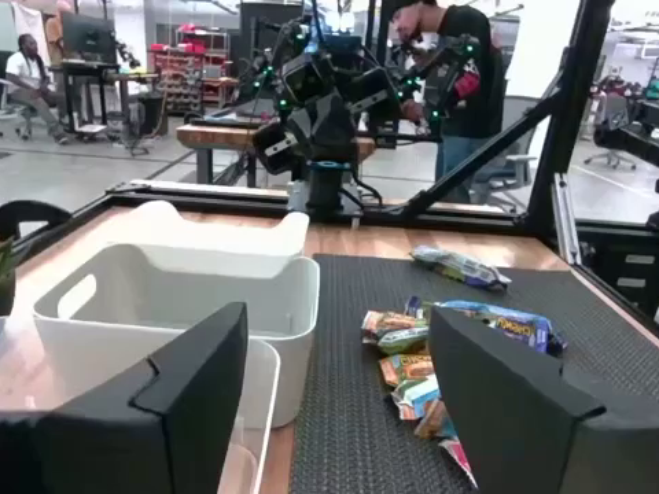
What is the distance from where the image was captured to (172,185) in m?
0.843

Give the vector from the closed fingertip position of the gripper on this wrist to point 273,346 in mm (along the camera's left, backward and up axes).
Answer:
(40, -170, -43)

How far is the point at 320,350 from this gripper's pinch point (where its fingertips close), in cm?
31.2

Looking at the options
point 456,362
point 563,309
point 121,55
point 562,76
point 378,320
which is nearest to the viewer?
point 456,362

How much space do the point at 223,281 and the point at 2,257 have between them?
0.603 feet

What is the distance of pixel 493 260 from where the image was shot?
2.168 ft

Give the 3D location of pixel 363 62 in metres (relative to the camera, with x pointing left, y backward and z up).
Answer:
(-0.045, -0.606, 0.250)

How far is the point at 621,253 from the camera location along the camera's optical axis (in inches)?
30.65

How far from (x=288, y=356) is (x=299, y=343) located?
0.035 ft

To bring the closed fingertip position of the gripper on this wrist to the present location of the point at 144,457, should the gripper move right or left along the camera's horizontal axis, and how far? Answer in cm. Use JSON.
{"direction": "left", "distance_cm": 2.6}

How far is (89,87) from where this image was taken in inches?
172.72

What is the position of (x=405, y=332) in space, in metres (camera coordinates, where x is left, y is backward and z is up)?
(-0.070, -0.414, -0.079)

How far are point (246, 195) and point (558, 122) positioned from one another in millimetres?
536

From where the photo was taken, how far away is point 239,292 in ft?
1.388

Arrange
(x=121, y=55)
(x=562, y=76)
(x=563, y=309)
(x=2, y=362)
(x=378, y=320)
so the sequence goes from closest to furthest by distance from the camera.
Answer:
1. (x=2, y=362)
2. (x=378, y=320)
3. (x=563, y=309)
4. (x=562, y=76)
5. (x=121, y=55)

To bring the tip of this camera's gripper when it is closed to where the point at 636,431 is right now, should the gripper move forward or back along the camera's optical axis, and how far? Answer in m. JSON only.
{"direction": "back", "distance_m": 0.057}

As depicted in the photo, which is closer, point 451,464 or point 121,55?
point 451,464

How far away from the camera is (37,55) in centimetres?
407.4

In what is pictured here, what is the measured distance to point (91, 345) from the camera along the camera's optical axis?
0.282m

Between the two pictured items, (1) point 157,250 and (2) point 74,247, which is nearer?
(1) point 157,250

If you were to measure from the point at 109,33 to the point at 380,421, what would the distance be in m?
4.962

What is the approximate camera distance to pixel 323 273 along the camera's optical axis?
56.8cm

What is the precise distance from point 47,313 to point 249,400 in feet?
0.519

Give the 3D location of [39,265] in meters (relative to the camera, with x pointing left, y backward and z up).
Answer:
(0.354, -0.521, -0.023)

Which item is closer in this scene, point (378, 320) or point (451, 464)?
point (451, 464)

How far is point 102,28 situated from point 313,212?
454.8cm

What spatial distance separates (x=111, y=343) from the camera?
0.280 m
